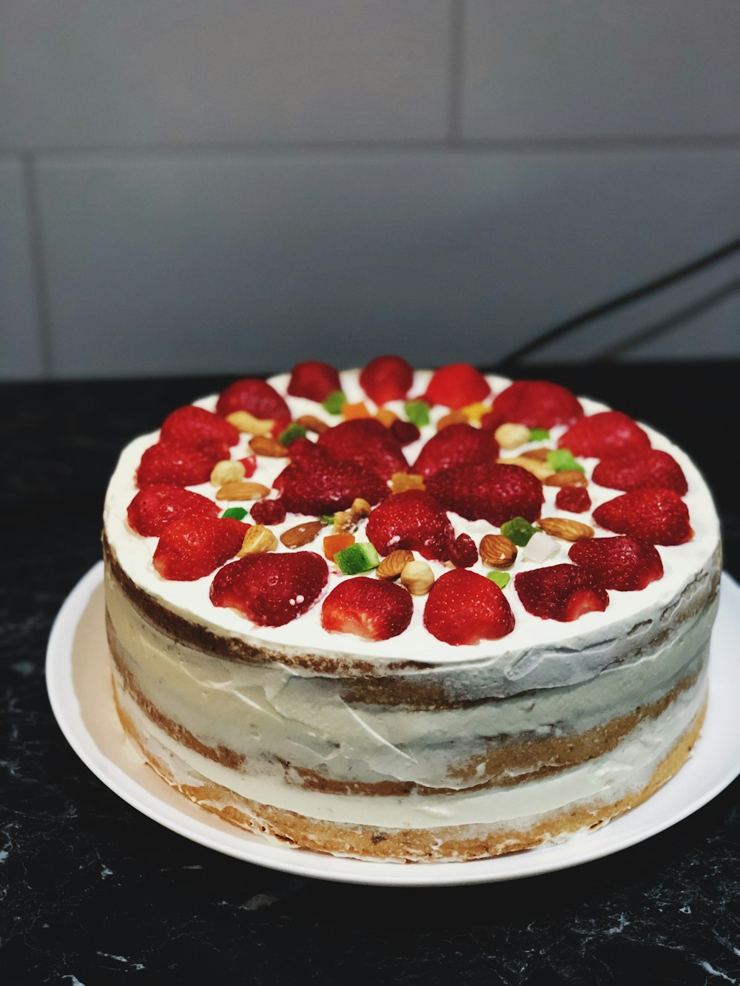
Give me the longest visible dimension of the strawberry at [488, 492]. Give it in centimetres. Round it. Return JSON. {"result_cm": 4}
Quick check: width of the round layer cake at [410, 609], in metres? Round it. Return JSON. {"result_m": 0.21}
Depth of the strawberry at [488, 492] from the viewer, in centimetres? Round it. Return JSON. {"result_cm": 65}
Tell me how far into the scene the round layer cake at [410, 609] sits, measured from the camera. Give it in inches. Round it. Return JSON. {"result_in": 23}
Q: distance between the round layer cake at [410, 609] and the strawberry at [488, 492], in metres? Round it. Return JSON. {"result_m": 0.08}
